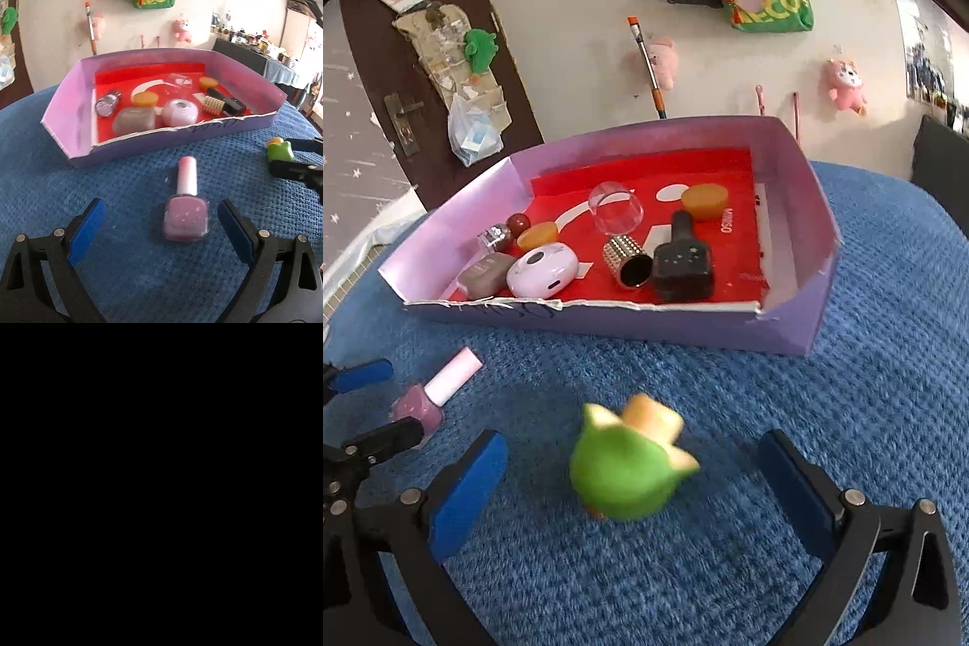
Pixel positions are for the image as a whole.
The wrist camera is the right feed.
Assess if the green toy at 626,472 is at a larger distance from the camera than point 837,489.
yes
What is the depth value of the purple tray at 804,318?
4.6 inches
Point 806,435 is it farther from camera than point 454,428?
no
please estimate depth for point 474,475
3.0 inches
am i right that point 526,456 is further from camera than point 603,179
no
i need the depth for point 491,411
6.0 inches
